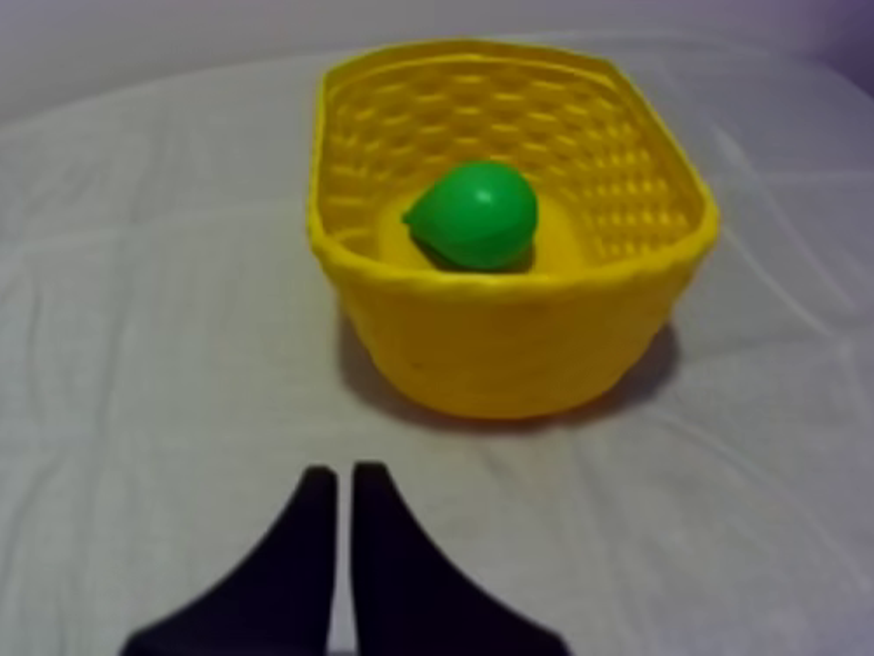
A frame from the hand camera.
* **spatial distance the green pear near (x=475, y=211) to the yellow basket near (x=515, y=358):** 5 inches.
